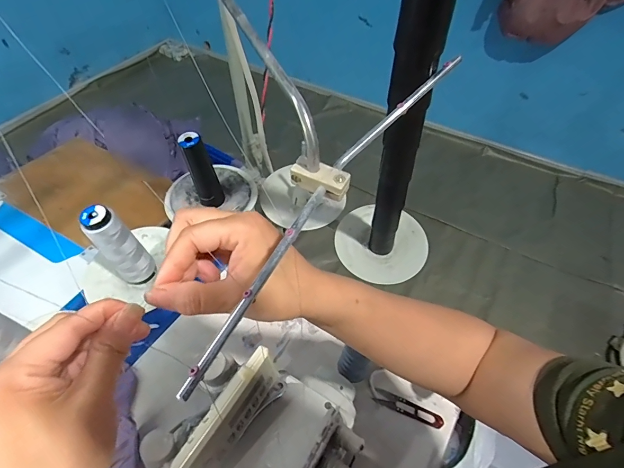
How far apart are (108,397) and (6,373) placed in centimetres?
5.0

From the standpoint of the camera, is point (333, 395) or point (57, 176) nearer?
point (333, 395)

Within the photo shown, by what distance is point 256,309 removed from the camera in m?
0.249

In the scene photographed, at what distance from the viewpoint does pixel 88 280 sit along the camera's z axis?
0.434 meters

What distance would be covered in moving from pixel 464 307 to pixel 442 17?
5.693ft

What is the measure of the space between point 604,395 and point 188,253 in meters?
0.292

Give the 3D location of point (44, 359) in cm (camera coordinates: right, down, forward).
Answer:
(-14.4, 6.7, 19.6)

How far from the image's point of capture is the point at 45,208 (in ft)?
3.275

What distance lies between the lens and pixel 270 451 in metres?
0.410

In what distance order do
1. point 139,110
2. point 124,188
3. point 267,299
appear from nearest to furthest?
point 267,299 → point 124,188 → point 139,110

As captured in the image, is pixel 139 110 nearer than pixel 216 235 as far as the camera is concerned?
No

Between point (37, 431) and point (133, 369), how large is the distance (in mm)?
541

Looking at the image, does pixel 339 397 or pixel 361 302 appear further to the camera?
pixel 339 397

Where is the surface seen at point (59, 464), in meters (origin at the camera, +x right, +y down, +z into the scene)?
(-0.125, 0.114, 0.180)

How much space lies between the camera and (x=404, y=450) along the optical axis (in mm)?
596

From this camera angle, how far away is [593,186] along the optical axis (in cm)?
219.8

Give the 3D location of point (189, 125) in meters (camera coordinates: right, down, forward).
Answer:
(-0.638, -0.569, 1.910)

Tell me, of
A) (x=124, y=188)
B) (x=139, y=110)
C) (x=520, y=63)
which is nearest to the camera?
(x=124, y=188)

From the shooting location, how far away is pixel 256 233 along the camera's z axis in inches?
9.73

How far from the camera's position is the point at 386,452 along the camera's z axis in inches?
23.35

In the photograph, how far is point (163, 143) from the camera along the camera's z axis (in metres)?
1.677

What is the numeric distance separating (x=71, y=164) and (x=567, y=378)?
127.4 centimetres

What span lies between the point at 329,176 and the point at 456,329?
207 mm
